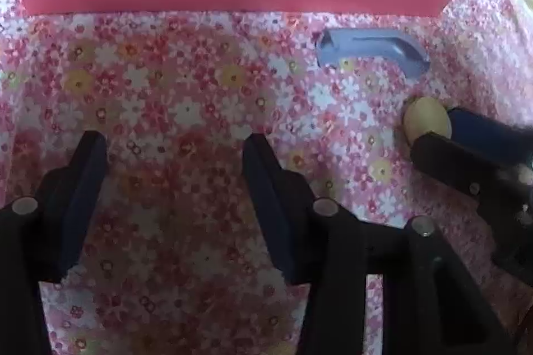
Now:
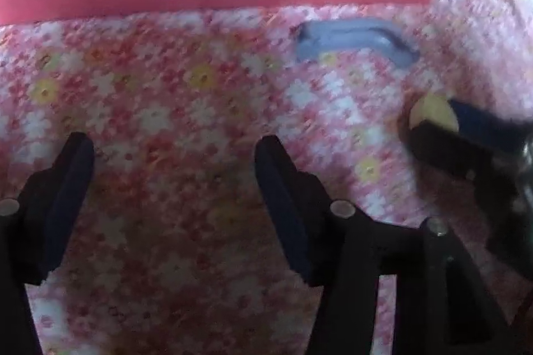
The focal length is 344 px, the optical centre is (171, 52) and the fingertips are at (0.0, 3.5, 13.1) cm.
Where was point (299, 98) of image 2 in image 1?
[320, 100]
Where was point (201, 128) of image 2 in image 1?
[231, 124]
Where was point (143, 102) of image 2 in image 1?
[176, 97]
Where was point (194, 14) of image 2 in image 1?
[223, 15]
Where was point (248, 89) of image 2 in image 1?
[274, 89]
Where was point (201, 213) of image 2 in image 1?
[231, 204]
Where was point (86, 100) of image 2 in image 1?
[120, 93]
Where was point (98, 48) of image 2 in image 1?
[131, 43]
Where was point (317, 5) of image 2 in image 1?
[336, 13]
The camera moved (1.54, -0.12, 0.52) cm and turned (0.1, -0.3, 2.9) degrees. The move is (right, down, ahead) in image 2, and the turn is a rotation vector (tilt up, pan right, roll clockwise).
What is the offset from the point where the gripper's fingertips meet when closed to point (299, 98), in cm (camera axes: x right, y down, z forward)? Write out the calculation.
Match in image 1: (320, 100)
Lens distortion: too large to triangulate
Depth by eye: about 14.7 cm
Right of the camera: about 5.8 cm
Down from the camera: about 2.1 cm
Offset = (right, down, depth) - fingertips = (5.8, 2.1, 14.7) - (0.0, 3.5, 13.1) = (5.8, -1.4, 1.6) cm
Is that point where the fingertips would close? no
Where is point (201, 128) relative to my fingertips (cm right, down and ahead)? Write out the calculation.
Match in image 1: (231, 124)
Lens distortion: small
With the camera's turn undone = (231, 124) rotated by (-0.1, 0.3, -2.9) degrees = (236, 122)
Disparity in x = 236 - 201 = 35 px
Pixels from centre = 236 - 171 = 65 px
Depth = (focal length * move right - pixels from centre * move ahead) / disparity = (344 * 1.54 - 65 * 0.52) / 35 = (529.76 - 33.8) / 35 = 495.96 / 35 = 14.2 cm
Right of the camera = (x - centre x) * depth / focal length = (201 - 171) * 14.2 / 344 = 1.2 cm
Down from the camera = (y - centre y) * depth / focal length = (128 - 52) * 14.2 / 344 = 3.1 cm
Offset = (right, down, depth) - fingertips = (1.2, 3.1, 14.2) - (0.0, 3.5, 13.1) = (1.2, -0.4, 1.1) cm
Is that point where the fingertips would close? maybe
